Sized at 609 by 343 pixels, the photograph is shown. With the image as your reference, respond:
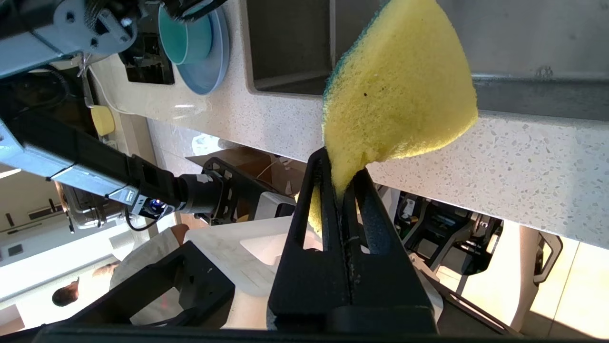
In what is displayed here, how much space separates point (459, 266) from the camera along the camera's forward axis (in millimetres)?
1115

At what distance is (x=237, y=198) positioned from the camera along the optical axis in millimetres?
693

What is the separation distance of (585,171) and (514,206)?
64mm

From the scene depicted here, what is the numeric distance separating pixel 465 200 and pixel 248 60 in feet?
1.387

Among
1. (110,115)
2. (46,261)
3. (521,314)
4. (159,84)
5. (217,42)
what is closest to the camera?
(217,42)

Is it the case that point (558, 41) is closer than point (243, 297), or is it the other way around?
point (243, 297)

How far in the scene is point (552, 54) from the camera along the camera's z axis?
41.7 cm

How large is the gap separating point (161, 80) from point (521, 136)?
784 mm

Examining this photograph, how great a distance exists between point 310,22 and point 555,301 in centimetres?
129.7

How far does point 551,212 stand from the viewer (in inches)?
11.13

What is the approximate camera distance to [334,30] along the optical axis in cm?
65.4

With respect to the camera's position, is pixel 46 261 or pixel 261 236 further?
pixel 46 261

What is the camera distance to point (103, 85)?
118.7 cm

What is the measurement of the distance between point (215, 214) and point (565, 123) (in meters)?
0.627

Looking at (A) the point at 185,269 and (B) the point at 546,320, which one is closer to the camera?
(A) the point at 185,269

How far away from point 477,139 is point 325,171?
25.6 centimetres

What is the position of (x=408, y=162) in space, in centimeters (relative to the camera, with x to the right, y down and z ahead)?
(12.5, -1.1, 37.1)

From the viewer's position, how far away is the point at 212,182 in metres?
0.694

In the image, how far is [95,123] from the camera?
1.242 m

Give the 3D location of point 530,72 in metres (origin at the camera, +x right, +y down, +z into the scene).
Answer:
(0.323, -0.140, 0.436)

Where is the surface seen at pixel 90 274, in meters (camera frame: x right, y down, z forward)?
(-2.267, 1.090, 3.264)

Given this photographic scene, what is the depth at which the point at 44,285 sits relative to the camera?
3.070 metres

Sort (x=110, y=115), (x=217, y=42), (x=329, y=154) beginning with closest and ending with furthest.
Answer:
(x=329, y=154) < (x=217, y=42) < (x=110, y=115)
